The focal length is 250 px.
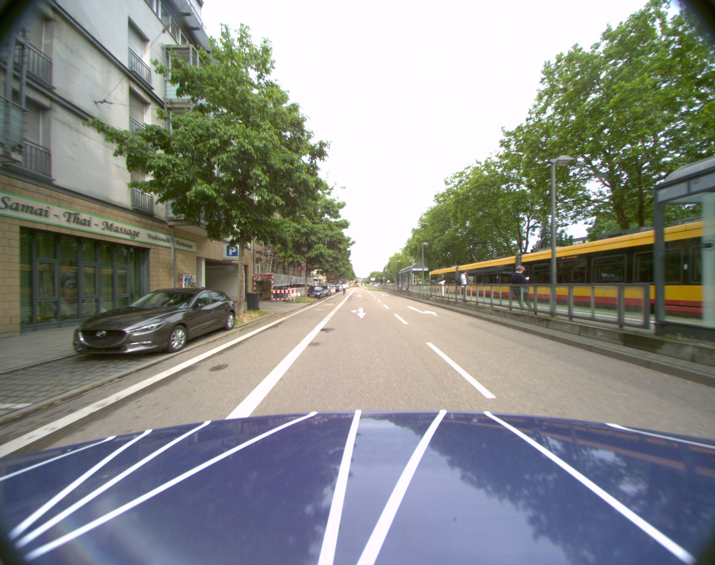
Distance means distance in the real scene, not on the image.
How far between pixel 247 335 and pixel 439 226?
127 ft

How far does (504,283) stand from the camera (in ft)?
64.3

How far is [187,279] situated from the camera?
12760mm

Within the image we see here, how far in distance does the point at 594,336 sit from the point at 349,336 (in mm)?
6013

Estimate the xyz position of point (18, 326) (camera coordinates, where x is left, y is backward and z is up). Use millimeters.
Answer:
(9131, -6743, -1094)

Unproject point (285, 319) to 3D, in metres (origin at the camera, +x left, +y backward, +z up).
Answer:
(3.50, -12.04, -1.65)

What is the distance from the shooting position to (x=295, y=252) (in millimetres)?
23324

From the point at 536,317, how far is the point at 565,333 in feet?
4.25

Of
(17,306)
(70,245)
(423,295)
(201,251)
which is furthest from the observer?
(423,295)

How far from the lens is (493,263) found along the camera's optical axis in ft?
68.4

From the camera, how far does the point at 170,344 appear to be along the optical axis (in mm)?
5668

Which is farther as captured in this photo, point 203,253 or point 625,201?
point 625,201

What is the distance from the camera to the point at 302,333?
856 centimetres

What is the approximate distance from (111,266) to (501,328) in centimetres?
1438

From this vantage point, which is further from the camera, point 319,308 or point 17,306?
point 319,308

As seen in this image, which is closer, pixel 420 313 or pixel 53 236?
pixel 53 236

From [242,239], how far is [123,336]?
6.71 meters

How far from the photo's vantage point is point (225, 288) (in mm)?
20520

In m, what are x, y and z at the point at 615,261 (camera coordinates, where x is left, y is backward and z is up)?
(-11.16, -10.94, 1.02)

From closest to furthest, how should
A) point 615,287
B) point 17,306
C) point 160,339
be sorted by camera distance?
point 160,339
point 17,306
point 615,287

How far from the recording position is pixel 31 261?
724cm

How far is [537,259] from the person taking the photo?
1566 centimetres

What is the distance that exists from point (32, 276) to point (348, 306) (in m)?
14.3
